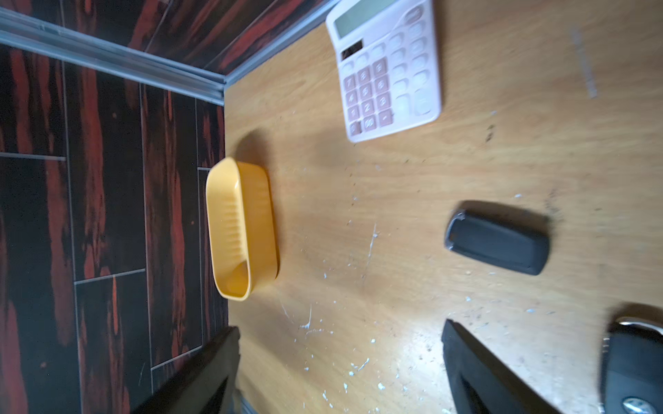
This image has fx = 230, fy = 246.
> Robot, how far are your fingertips from the black key fob seen at [491, 242]? [centimetres] Tell me briefly.
About 16.8cm from the black key fob seen at [491, 242].
